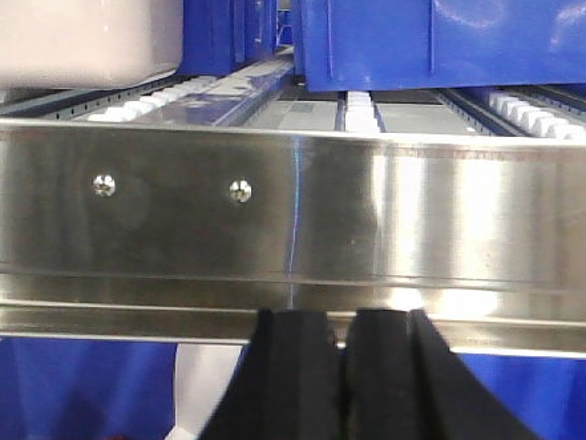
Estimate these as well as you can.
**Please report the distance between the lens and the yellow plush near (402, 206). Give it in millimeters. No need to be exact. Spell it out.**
not in view

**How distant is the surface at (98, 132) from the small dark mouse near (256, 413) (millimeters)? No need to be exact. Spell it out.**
not in the image

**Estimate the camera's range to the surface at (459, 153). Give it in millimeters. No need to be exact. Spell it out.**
two hundred fifty-seven millimetres

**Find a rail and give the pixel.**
(440, 210)

